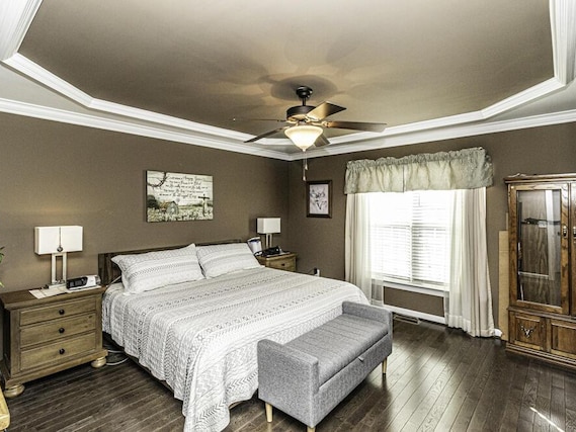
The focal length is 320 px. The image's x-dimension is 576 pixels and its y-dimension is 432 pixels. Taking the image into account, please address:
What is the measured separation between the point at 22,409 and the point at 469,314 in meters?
4.52

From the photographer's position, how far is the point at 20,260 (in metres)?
2.97

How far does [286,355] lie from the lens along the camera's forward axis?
214 centimetres

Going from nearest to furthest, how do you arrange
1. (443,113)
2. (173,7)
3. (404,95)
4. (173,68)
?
(173,7), (173,68), (404,95), (443,113)

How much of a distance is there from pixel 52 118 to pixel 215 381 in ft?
9.82

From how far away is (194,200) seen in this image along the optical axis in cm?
436

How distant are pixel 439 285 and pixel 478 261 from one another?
2.06 feet

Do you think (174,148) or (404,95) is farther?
(174,148)

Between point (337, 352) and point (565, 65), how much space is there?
8.44 ft

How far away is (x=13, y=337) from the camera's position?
8.31 ft

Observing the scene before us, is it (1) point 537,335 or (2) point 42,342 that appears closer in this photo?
(2) point 42,342

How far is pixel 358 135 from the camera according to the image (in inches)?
178

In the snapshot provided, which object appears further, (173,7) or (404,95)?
(404,95)

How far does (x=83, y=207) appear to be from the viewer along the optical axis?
3.37 metres

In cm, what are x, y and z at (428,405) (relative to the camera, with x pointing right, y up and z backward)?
(111, -149, -251)

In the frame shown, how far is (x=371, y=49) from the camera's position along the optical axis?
215cm

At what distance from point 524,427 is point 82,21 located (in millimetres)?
3870

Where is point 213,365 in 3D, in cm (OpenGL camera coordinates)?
(-49, -98, -208)

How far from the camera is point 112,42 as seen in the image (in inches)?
79.9

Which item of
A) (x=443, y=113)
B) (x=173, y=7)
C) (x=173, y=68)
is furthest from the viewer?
(x=443, y=113)

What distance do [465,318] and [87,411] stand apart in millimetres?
4024

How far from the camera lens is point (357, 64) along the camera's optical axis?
2.38m

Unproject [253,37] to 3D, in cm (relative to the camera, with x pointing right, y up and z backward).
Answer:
(-22, 112, -199)
